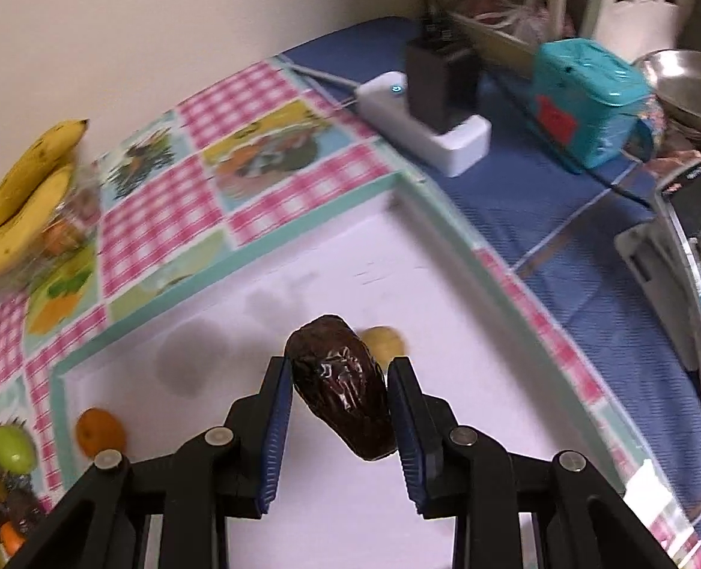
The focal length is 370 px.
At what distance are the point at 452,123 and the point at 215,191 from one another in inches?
7.54

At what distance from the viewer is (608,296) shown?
19.5 centimetres

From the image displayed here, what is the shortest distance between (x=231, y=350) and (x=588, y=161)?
29.3 centimetres

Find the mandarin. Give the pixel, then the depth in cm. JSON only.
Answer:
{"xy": [99, 431], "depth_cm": 17.7}

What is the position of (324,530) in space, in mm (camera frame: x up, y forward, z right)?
(-129, 162, -13)

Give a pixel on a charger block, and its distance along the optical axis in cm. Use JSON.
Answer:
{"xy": [443, 92], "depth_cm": 21.0}

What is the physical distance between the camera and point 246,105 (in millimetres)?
350

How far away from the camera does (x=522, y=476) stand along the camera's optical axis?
6.8 cm

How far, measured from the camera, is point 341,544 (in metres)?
0.157

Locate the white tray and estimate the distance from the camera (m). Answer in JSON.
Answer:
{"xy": [278, 281], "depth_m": 0.235}

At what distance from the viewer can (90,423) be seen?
6.99 inches

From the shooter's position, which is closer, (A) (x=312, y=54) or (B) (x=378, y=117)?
(B) (x=378, y=117)

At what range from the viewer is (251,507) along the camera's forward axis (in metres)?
0.063

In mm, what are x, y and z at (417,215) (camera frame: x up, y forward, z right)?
(44, 229, 43)

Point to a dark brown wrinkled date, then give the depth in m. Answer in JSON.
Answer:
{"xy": [344, 389], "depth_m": 0.112}

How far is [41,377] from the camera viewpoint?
23.1cm

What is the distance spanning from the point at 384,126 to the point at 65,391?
0.330m

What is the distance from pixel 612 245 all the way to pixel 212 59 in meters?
0.460

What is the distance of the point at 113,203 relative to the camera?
0.323 metres

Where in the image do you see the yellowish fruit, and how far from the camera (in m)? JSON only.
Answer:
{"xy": [383, 344], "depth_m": 0.185}

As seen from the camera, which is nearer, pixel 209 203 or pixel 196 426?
pixel 196 426

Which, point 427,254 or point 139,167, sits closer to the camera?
point 427,254
